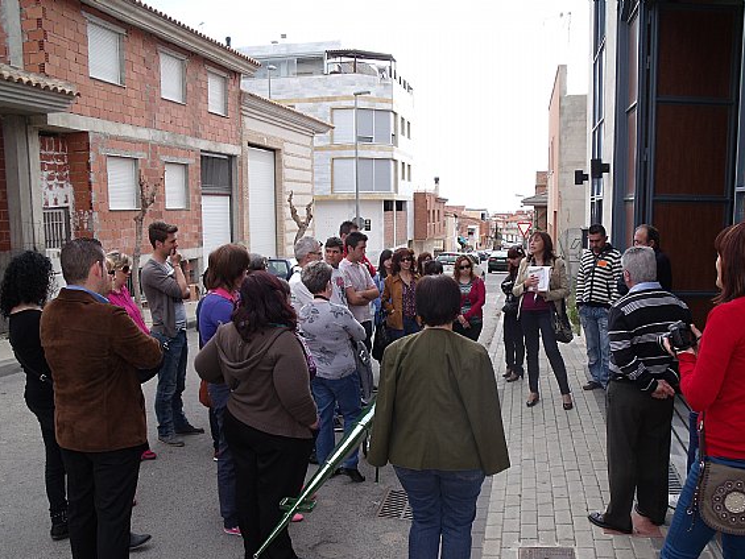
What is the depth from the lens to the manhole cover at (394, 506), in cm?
574.6
